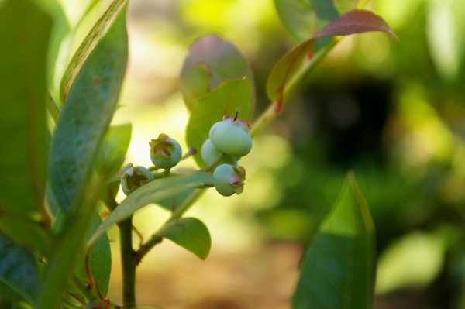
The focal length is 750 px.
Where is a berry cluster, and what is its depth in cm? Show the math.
Pixel: (212, 153)
Endpoints: (122, 175), (251, 147)
Span in pixels = √((251 - 122)² + (175 - 147)²) = 132 px
Actual span ≈ 2.7 cm
Distance = focal length × actual span / span in pixels = 750 × 2.7 / 132 = 15.3 cm
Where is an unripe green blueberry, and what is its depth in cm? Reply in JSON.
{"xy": [232, 136], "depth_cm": 15.5}
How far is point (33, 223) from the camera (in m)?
0.13
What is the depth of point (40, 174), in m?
0.13
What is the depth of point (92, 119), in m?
0.14
